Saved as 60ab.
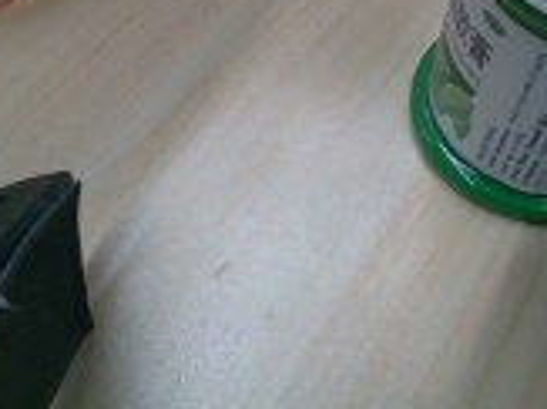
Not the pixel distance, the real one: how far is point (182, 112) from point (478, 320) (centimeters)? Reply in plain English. About 5.7 centimetres apart.
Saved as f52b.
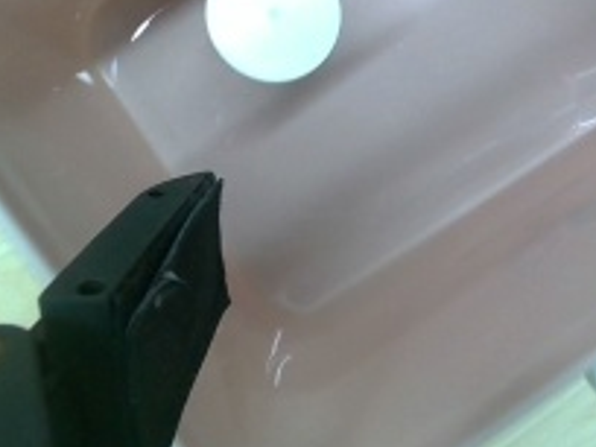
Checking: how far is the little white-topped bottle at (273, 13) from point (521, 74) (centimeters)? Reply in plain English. Looks like 11.6 centimetres.
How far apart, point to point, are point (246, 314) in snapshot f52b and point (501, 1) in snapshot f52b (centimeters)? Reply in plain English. The distance is about 16.1 centimetres.
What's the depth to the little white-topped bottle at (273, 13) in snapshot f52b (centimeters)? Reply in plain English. About 18.5 centimetres.
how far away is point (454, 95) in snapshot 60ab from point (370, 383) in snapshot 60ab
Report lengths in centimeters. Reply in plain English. Close to 4.2 centimetres.
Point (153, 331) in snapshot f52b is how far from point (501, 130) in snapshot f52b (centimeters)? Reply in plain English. Estimated: 20.5 centimetres.
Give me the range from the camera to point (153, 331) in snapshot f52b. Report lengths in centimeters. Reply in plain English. The depth is 7.8 centimetres.
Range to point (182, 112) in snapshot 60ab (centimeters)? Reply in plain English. About 12.1 centimetres from the camera.
